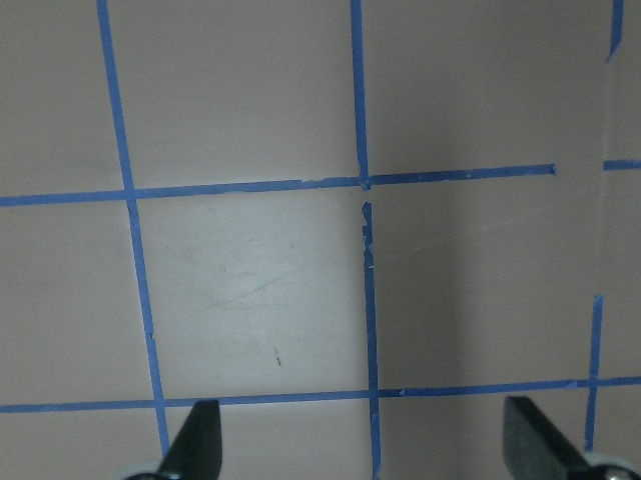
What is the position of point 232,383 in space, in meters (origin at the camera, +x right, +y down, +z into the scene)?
(-0.108, 0.163, 0.530)

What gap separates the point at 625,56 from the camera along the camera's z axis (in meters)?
0.440

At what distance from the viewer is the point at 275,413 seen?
538 millimetres

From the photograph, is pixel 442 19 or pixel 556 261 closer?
pixel 442 19

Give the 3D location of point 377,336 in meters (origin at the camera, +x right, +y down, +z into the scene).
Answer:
(0.054, 0.106, 0.515)

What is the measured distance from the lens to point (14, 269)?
1.649 ft

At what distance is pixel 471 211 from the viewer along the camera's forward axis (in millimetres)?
480

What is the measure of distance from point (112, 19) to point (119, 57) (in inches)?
1.35

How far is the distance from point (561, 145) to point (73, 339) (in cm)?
55.7

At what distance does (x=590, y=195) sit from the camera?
0.473m

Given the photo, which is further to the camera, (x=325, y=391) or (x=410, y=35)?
(x=325, y=391)

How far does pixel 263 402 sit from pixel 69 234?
280 mm

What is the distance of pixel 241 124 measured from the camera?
0.464 m

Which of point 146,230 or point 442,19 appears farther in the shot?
point 146,230

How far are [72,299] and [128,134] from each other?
7.59 inches

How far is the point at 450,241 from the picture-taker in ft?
1.602

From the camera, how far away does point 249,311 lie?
0.510 m

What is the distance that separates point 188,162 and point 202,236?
0.078m

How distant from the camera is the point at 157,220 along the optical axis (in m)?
0.489

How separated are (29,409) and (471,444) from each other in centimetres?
51.5

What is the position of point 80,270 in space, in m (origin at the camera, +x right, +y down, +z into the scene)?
(-0.266, 0.033, 0.502)
